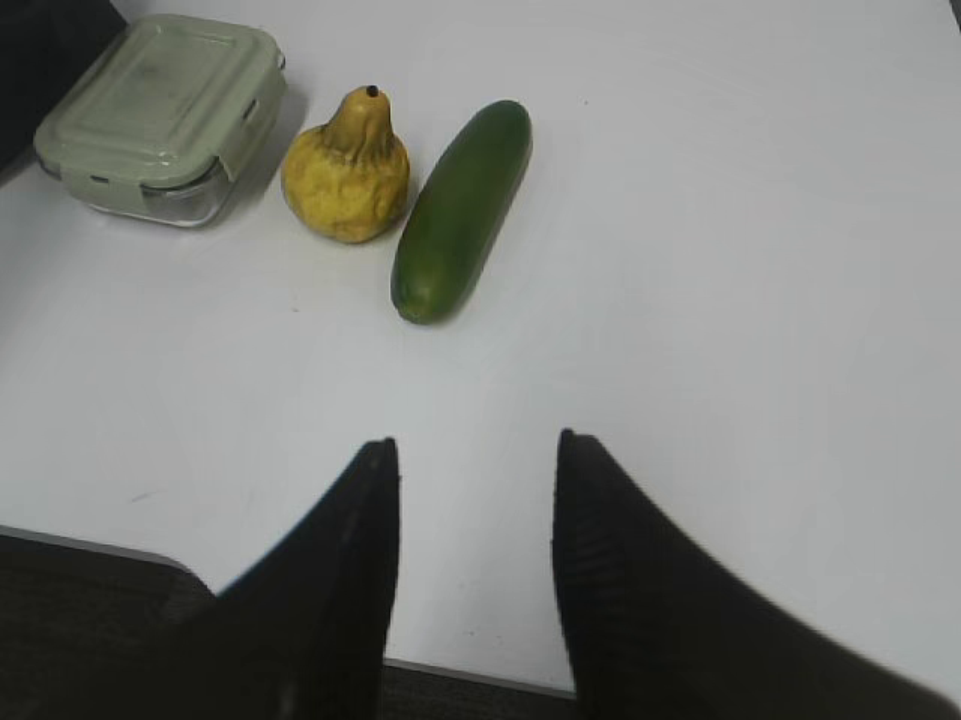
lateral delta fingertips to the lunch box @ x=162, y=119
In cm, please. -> Left 16.4 centimetres.
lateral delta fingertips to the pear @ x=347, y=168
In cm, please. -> Left 6.3 centimetres.
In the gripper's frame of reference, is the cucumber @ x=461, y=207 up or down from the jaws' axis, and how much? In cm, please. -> Down 3.2 centimetres.
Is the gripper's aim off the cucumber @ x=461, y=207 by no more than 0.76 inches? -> Nope.
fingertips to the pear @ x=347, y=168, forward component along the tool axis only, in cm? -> About 29.7 centimetres.
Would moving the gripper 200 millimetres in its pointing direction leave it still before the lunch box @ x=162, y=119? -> Yep.
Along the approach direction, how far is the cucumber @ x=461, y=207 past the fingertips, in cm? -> About 29.9 centimetres.
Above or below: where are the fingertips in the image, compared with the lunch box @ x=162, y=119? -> Below.
